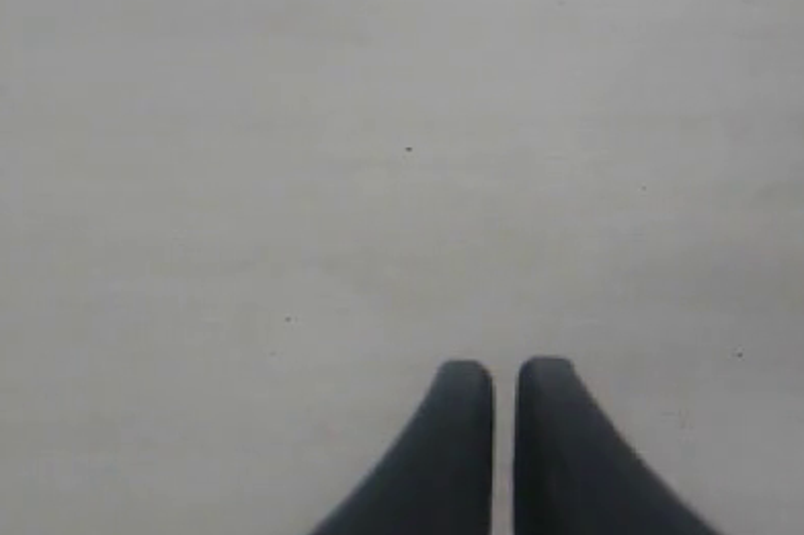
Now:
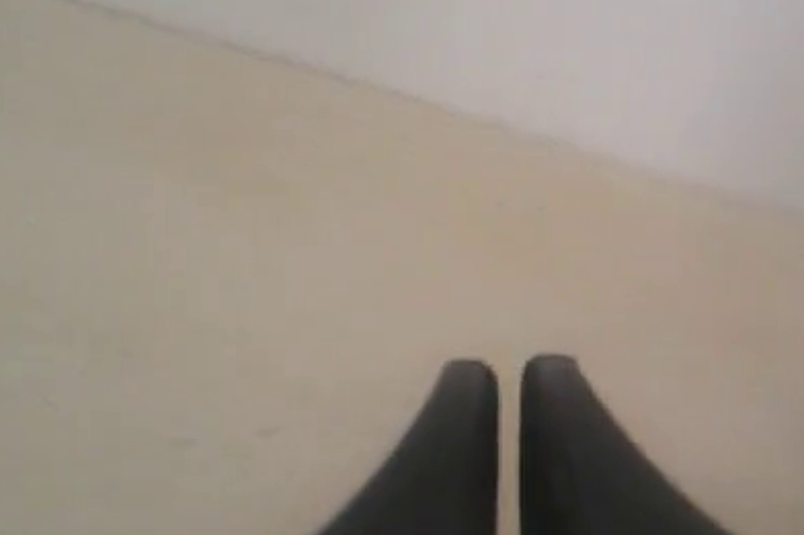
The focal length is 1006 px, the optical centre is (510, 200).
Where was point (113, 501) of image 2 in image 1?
[281, 206]
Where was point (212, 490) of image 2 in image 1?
[357, 189]
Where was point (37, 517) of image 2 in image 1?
[225, 223]
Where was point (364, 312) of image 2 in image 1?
[438, 77]
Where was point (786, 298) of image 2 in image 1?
[800, 3]
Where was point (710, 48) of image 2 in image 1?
out of view
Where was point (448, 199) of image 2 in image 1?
[481, 5]
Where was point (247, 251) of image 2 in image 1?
[327, 63]
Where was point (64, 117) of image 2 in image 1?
[150, 22]
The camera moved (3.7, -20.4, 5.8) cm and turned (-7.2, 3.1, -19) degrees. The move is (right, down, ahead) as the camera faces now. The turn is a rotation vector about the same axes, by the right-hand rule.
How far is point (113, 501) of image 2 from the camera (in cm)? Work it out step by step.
Same point in image 1: (281, 206)
Lens distortion: small
Corrected for the turn = (281, 206) rotated by (7.2, -3.1, 19) degrees = (253, -6)
Disparity in y = -6 − 501 = -507 px
Pixels from centre = -6 − 200 = -206 px
Depth = (focal length × move down − pixels from centre × move ahead) / disparity = (1006 × (-20.4) − (-206) × 5.8) / (-507) = (-20522.4 − (-1194.8)) / (-507) = -19327.6 / (-507) = 38.1 cm
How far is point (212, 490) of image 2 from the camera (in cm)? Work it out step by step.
Same point in image 1: (357, 189)
Lens distortion: small
Corrected for the turn = (357, 189) rotated by (7.2, -3.1, 19) degrees = (333, 4)
Disparity in y = 4 − 490 = -486 px
Pixels from centre = 4 − 200 = -196 px
Depth = (focal length × move down − pixels from centre × move ahead) / disparity = (1006 × (-20.4) − (-196) × 5.8) / (-486) = (-20522.4 − (-1136.8)) / (-486) = -19385.6 / (-486) = 39.9 cm
